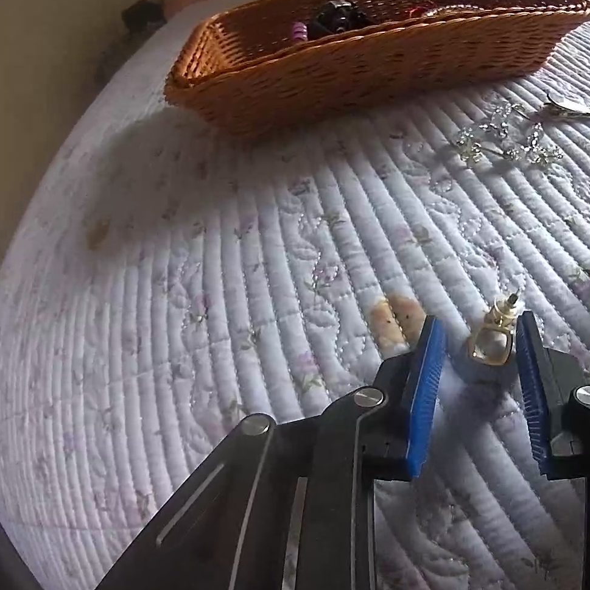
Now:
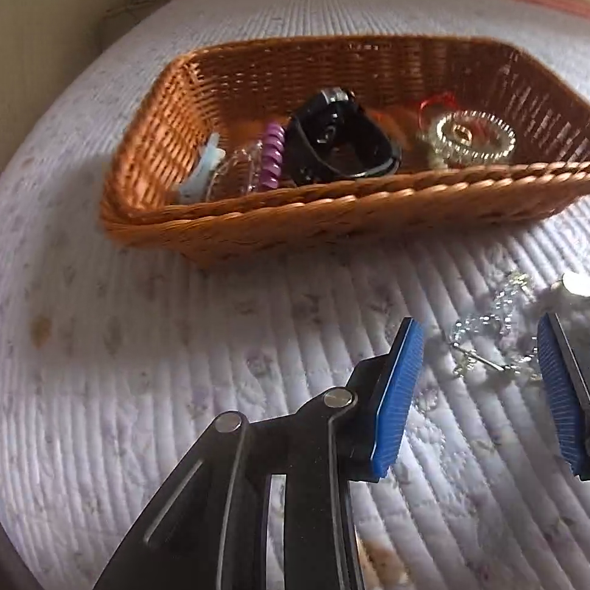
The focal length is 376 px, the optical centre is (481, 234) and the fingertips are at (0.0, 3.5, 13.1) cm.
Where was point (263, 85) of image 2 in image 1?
[277, 30]
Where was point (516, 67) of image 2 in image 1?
out of view
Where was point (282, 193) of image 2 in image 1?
[310, 42]
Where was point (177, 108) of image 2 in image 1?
[211, 51]
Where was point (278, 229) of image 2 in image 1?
[309, 75]
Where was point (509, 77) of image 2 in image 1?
out of view
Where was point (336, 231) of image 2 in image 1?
[354, 90]
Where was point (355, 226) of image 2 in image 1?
[368, 80]
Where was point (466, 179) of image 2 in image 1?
[446, 19]
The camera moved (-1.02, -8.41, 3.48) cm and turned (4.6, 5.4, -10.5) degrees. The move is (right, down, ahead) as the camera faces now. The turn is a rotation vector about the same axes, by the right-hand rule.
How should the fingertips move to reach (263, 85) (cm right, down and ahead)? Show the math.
Same point in image 1: (277, 30)
Lens distortion: too large to triangulate
Estimated depth ≈ 22.6 cm
Right of the camera ≈ -16.0 cm
Down from the camera ≈ -10.9 cm
Offset = (right, down, depth) − fingertips = (-16.0, -10.9, 22.6) − (0.0, 3.5, 13.1) = (-16.0, -14.4, 9.5) cm
Would the fingertips close on that exact spot? no
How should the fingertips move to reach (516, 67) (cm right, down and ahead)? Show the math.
Same point in image 1: out of view, so can't triangulate
Estimated depth ≈ 29.5 cm
Right of the camera ≈ 3.0 cm
Down from the camera ≈ -14.1 cm
Offset = (right, down, depth) − fingertips = (3.0, -14.1, 29.5) − (0.0, 3.5, 13.1) = (3.0, -17.6, 16.4) cm
Would the fingertips close on that exact spot? no
